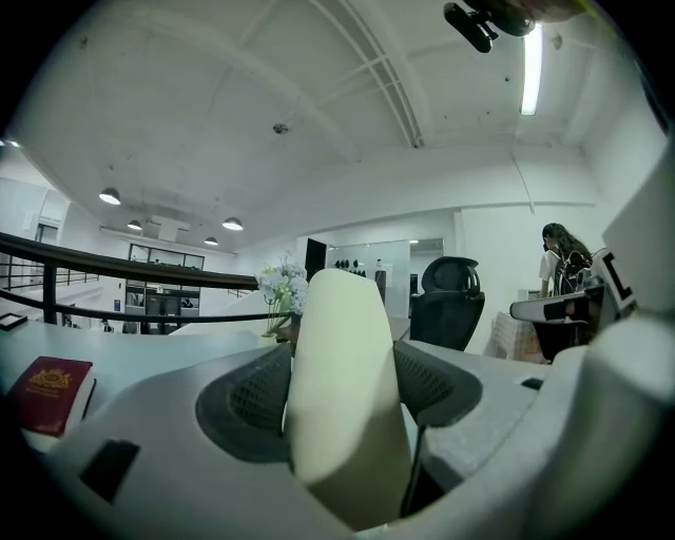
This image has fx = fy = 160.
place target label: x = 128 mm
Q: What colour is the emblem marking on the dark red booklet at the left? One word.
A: Gold
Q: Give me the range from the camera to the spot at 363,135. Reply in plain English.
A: 2.28 meters or so.
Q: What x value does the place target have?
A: 128 mm
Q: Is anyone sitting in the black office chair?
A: No, the black office chair is empty.
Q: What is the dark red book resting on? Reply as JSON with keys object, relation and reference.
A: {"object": "dark red book", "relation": "on", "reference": "pale tabletop"}
